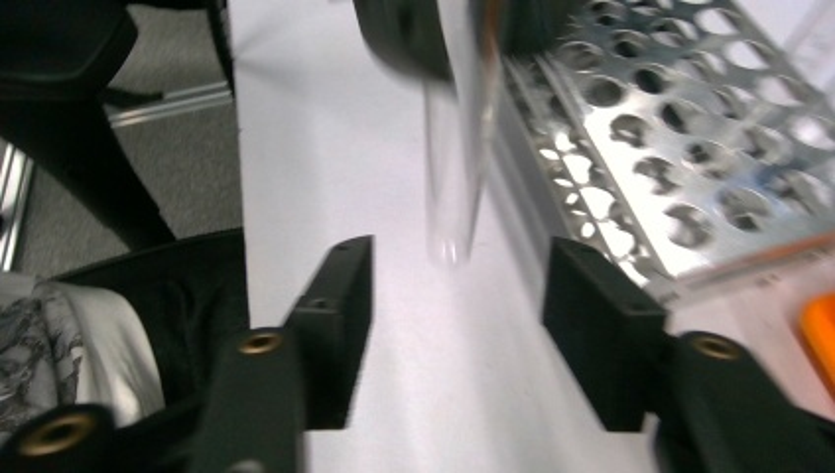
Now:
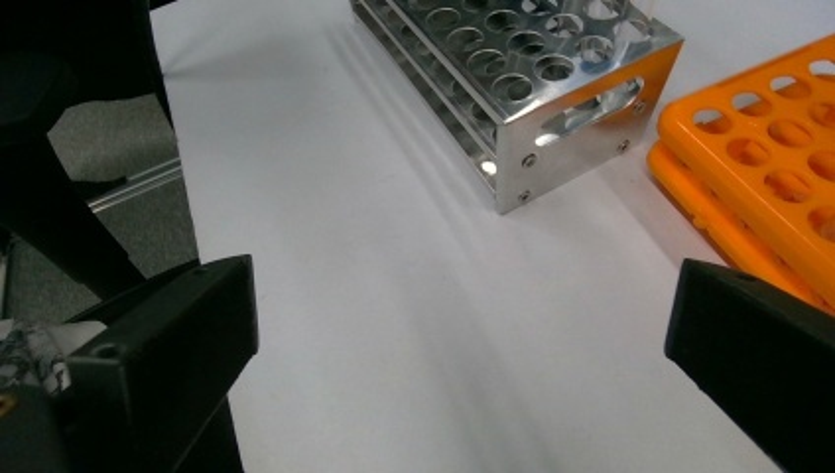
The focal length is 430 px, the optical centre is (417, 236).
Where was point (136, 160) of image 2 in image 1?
[176, 77]
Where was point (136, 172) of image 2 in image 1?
[174, 90]
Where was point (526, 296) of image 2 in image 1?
[619, 445]
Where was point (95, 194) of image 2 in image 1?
[129, 104]
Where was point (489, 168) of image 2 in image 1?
hidden
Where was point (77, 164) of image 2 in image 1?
hidden
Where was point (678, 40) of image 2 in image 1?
out of view
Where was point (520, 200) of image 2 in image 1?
hidden
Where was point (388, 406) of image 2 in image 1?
out of view
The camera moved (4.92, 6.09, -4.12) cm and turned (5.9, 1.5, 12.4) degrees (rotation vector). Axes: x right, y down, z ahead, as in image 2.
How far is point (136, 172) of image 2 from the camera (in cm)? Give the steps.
Same point in image 1: (174, 90)
Lens distortion: small
With the camera's turn undone = (174, 90) rotated by (-5.9, -1.5, -12.4) degrees = (144, 191)
Parallax in y = 191 - 172 = 19 px
Pixels from centre = 191 - 236 = -45 px
Depth = (focal length · move down - pixels from centre · move ahead) / parallax = (430 · 6.09 - (-45) · (-4.12)) / 19 = (2618.7 - 185.4) / 19 = 2433.3 / 19 = 128.1 cm
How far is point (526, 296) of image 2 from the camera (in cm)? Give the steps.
Same point in image 1: (619, 445)
Lens distortion: small
With the camera's turn undone = (619, 445) rotated by (-5.9, -1.5, -12.4) degrees = (662, 449)
Parallax in y = 449 - 296 = 153 px
Pixels from centre = 449 - 236 = 213 px
Depth = (focal length · move down - pixels from centre · move ahead) / parallax = (430 · 6.09 - 213 · (-4.12)) / 153 = (2618.7 - (-877.56)) / 153 = 3496.26 / 153 = 22.9 cm
